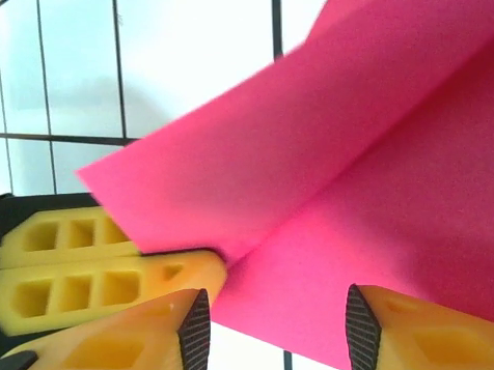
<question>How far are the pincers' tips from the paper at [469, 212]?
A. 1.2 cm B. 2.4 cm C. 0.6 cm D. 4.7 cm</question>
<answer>D</answer>
